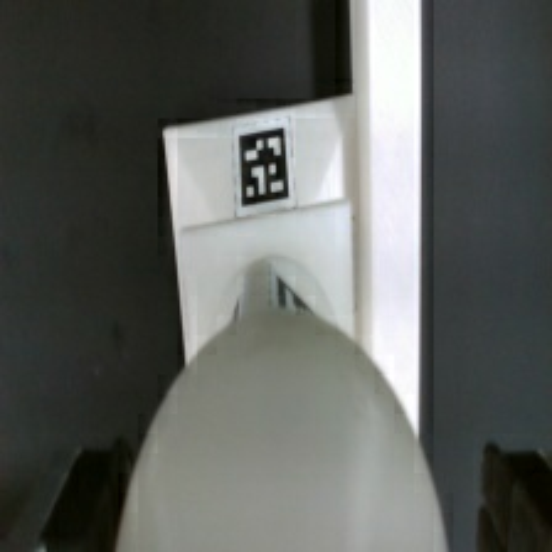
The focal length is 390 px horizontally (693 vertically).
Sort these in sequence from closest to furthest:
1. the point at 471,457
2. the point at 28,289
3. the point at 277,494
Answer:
the point at 277,494
the point at 28,289
the point at 471,457

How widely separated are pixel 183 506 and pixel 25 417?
0.174 m

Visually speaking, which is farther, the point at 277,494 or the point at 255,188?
the point at 255,188

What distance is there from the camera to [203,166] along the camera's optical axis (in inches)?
6.61

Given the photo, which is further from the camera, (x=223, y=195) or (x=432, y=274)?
(x=432, y=274)

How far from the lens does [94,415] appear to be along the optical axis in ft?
0.651

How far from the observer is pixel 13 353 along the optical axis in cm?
19.1

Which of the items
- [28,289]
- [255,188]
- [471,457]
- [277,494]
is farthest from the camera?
[471,457]

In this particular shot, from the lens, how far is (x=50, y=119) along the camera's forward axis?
0.176 m

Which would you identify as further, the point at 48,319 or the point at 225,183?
the point at 48,319

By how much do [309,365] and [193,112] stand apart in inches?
4.99

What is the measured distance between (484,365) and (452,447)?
1.18 inches

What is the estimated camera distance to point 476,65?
0.594 ft

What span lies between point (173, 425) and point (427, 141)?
0.509 feet

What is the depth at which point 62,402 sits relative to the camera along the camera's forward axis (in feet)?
0.645

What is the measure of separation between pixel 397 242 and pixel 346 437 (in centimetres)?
10.1

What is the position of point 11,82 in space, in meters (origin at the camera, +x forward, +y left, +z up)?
(0.173, 0.119, 0.047)

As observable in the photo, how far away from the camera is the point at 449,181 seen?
0.620 ft

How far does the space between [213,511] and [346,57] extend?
143 mm

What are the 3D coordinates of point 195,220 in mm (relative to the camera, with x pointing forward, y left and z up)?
(170, 37, 13)

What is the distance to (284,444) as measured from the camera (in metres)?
0.067

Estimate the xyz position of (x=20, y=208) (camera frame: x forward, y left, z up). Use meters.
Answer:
(0.181, 0.120, 0.017)

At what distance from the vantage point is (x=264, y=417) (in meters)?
0.068
